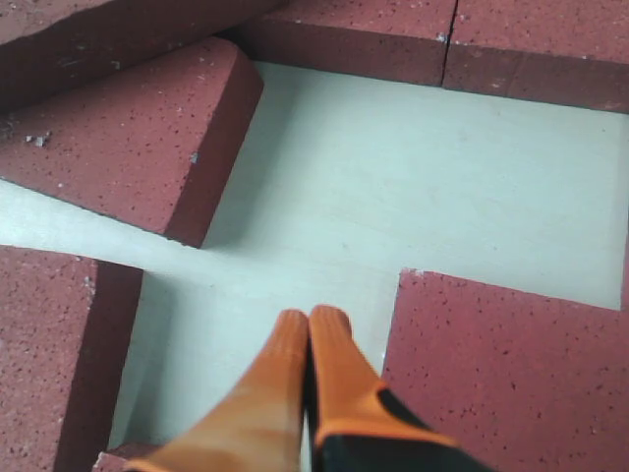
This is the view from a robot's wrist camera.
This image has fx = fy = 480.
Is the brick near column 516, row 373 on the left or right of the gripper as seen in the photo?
Should be right.
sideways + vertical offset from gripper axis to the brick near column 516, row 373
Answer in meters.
Move 0.090 m to the right and 0.067 m down.
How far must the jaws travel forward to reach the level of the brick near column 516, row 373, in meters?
Approximately 0.073 m.
